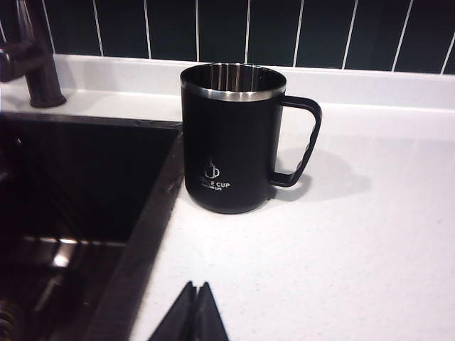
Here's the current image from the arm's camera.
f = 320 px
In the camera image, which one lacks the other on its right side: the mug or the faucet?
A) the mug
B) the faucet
A) the mug
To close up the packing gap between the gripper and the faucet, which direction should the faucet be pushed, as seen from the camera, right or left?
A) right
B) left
A) right
